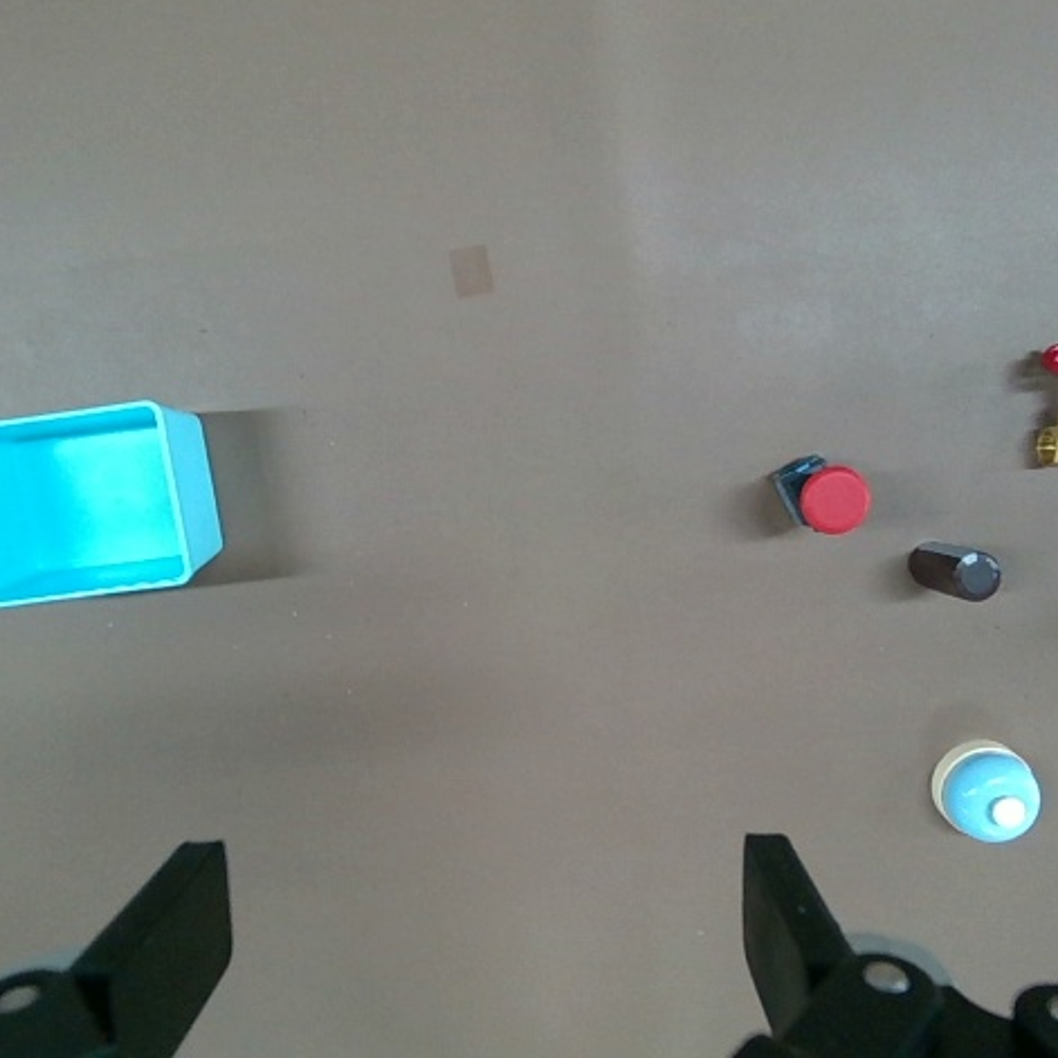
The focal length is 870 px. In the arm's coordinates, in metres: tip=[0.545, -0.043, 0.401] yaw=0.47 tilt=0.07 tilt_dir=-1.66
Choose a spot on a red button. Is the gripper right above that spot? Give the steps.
Red button: pixel (836, 497)
Where the gripper would land: (554, 530)
Gap right in the picture ≈ 0.161 m
Gap up in the picture ≈ 0.027 m
Picture right, in the arm's axes = (cos(yaw), sin(yaw)) = (cos(0.47), sin(0.47)) = (0.892, 0.453)
Picture up, in the arm's axes = (-sin(yaw), cos(yaw)) = (-0.453, 0.892)
Move = gap right × picture right + gap up × picture up = 0.161 × (0.892, 0.453) + 0.027 × (-0.453, 0.892) = (0.131, 0.097) m
New position = tip + move = (0.545, -0.043) + (0.131, 0.097) = (0.676, 0.054) m
Distance to move = √(0.131² + 0.097²) = 0.163 m
Lined up (within 0.02 m)? 0.163 ≥ 0.02, so no
